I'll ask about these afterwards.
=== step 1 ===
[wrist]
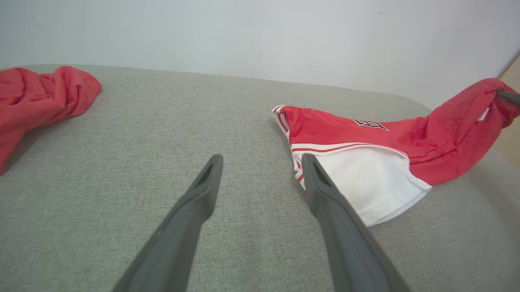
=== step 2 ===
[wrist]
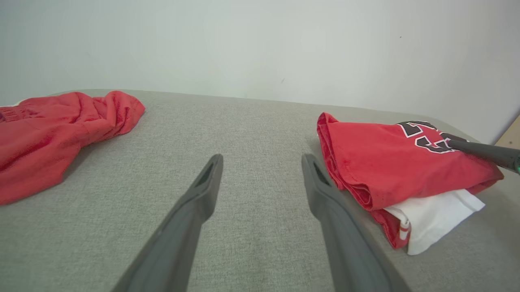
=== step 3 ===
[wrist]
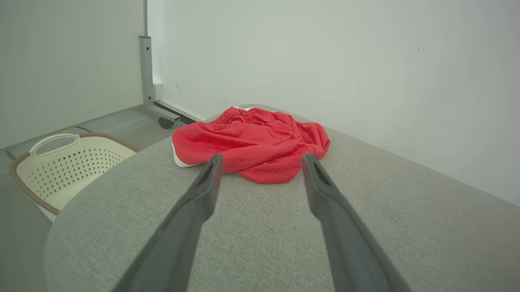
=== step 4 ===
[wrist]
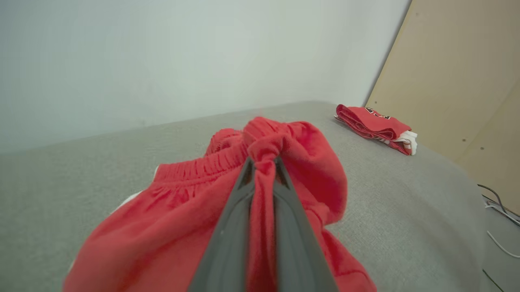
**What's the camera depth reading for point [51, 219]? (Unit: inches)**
6.1 inches from the camera.

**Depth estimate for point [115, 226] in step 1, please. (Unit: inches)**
About 5.9 inches from the camera.

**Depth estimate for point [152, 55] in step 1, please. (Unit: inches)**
Approximately 21.6 inches.

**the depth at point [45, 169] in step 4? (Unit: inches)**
About 8.0 inches from the camera.

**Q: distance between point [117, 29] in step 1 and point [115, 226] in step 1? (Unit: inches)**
approx 22.6 inches

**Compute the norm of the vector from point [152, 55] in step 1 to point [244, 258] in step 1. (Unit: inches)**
My estimate is 23.9 inches.

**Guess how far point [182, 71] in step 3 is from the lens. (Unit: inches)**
35.1 inches.

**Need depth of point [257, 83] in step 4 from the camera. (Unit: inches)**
Estimated at 26.0 inches.

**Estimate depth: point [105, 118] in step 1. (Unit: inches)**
Point [105, 118] in step 1 sits about 8.9 inches away.

